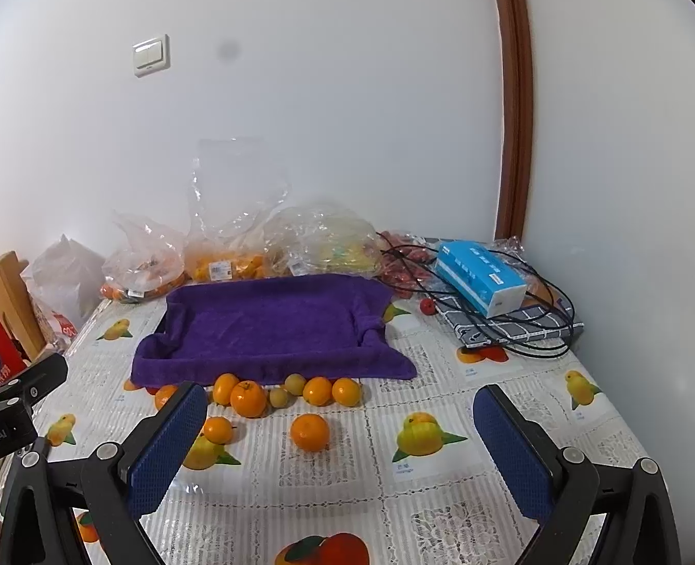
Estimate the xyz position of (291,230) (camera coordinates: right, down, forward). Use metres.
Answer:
(-0.096, -0.090, 0.538)

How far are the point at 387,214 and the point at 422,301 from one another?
0.892 ft

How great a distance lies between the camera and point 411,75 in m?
0.551

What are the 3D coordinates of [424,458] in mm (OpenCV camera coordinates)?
(80, 180, 283)

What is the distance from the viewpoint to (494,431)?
3.42 inches

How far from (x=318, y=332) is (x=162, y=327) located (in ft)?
0.837

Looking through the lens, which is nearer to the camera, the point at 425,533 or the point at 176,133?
the point at 425,533

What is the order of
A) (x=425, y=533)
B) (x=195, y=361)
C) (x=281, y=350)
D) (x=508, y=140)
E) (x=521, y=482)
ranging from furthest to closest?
(x=508, y=140) > (x=281, y=350) > (x=195, y=361) > (x=425, y=533) > (x=521, y=482)

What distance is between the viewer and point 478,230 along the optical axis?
74.2 cm

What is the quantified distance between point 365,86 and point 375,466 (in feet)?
2.123

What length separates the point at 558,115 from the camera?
46.3 centimetres

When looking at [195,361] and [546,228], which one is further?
[546,228]

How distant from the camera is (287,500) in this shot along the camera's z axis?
24.5cm

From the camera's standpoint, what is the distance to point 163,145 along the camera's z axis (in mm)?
564

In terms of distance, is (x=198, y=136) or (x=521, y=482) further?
(x=198, y=136)

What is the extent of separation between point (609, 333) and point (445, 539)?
428 mm

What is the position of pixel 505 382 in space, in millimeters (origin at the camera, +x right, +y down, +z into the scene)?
(210, 129, 367)

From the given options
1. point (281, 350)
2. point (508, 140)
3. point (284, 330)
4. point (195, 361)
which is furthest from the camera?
point (508, 140)

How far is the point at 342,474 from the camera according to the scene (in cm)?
27.4

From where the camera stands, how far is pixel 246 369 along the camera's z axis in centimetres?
37.6

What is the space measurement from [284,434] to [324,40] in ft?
2.230

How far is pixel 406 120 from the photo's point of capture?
1.973 feet

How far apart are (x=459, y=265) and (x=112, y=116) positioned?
0.802 m
